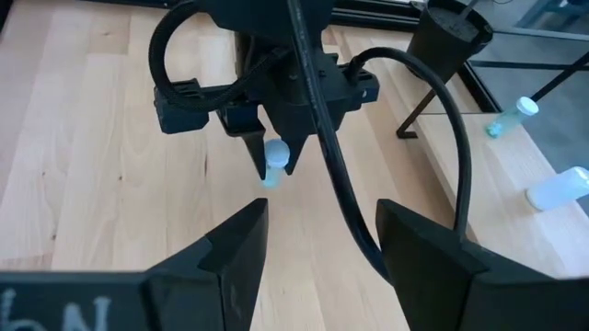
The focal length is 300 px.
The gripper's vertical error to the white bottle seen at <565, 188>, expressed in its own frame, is 9 centimeters down.
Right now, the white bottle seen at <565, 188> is 39 centimeters from the gripper tips.
